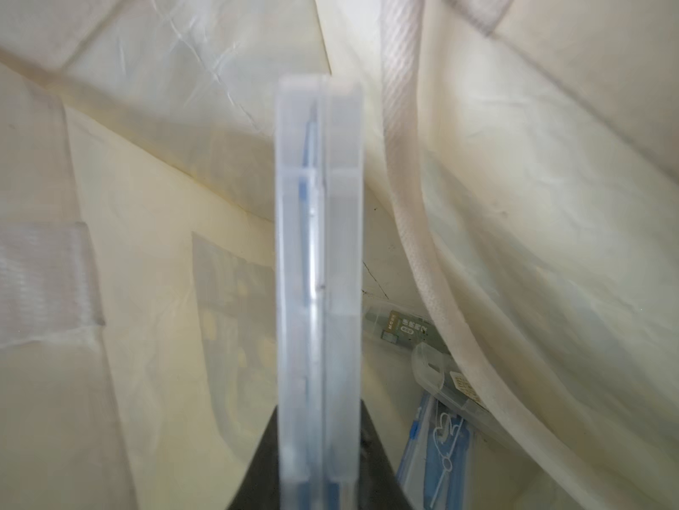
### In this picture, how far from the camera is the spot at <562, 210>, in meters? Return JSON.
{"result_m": 0.075}

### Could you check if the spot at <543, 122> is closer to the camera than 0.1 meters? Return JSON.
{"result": true}

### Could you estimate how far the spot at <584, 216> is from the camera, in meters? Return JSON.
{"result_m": 0.073}

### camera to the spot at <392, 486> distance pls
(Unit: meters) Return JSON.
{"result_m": 0.063}

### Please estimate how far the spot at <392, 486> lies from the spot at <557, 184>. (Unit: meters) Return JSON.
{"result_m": 0.075}

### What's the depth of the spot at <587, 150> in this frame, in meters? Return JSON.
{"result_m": 0.065}

